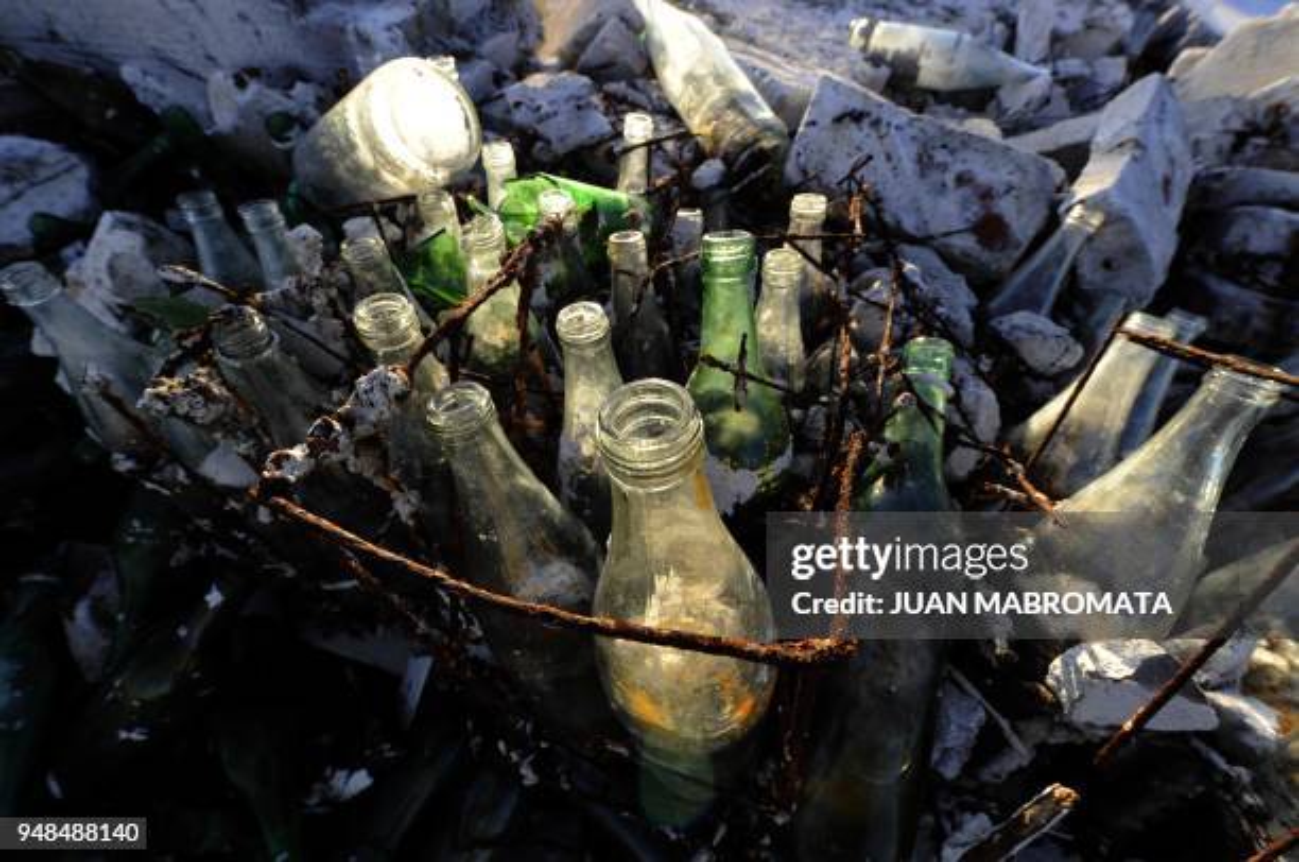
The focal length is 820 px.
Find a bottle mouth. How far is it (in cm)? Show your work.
Pixel: (648, 429)
Edges: (601, 457), (693, 404)
Span in the image = √((693 − 601)² + (457 − 404)²) = 106 px
Real span ≈ 3.7 cm
Depth = focal length × real span / span in the image = 820 × 3.7 / 106 = 28.6 cm
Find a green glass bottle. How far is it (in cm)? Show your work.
Pixel: (718, 391)
Edges: (722, 232), (746, 502)
Span in the image = √((746 − 722)² + (502 − 232)²) = 271 px
Real span ≈ 15.8 cm
Depth = focal length × real span / span in the image = 820 × 15.8 / 271 = 47.8 cm
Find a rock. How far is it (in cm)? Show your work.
Pixel: (924, 175)
Edges: (803, 117), (1038, 228)
Span in the image = √((1038 − 803)² + (228 − 117)²) = 260 px
Real span ≈ 20.0 cm
Depth = focal length × real span / span in the image = 820 × 20.0 / 260 = 63.1 cm
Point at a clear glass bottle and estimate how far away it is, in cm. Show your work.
Pixel: (676, 593)
Edges: (646, 381), (701, 805)
Span in the image = √((701 − 646)² + (805 − 381)²) = 428 px
Real span ≈ 18.2 cm
Depth = focal length × real span / span in the image = 820 × 18.2 / 428 = 34.9 cm
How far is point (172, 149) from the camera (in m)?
0.659
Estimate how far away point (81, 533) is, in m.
0.559
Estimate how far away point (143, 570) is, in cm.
48.9
